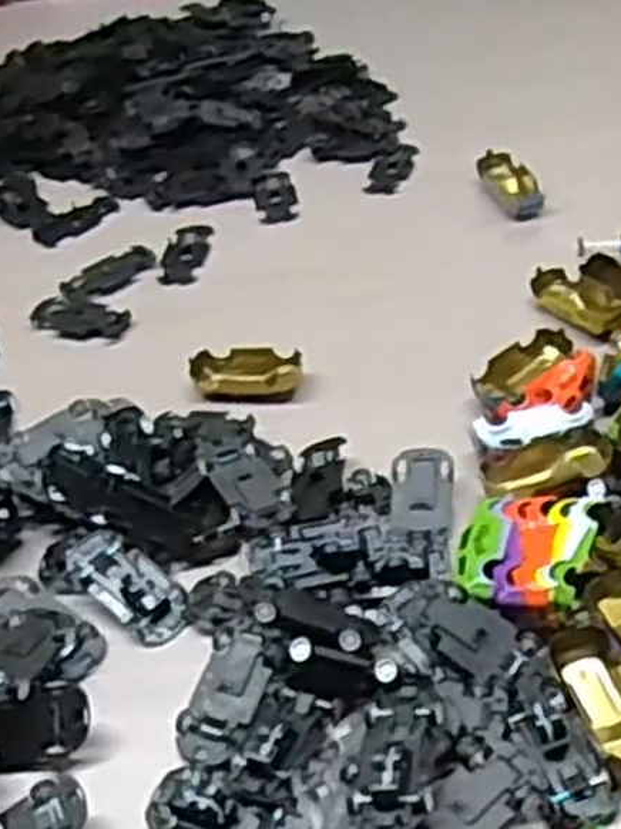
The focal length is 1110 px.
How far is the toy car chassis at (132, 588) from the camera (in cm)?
52.4
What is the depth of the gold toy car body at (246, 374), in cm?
64.3
